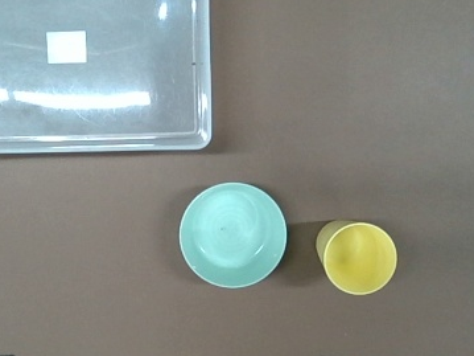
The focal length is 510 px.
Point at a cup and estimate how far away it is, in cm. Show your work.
Position in the image: (358, 254)
Edge pixels: (356, 222), (356, 294)
Size in pixels = 294 - 222 = 72 px
Real size ≈ 7.6 cm
Depth = focal length × real size / size in pixels = 510 × 7.6 / 72 = 53.8 cm
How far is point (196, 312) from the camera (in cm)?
62.4
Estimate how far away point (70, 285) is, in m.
0.620
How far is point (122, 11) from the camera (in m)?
0.588
